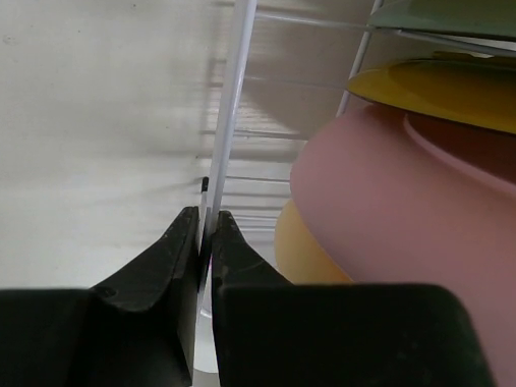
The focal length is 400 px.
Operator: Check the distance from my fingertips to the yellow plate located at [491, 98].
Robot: 99 mm
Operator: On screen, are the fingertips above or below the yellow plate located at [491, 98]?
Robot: below
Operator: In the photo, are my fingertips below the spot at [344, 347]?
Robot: no
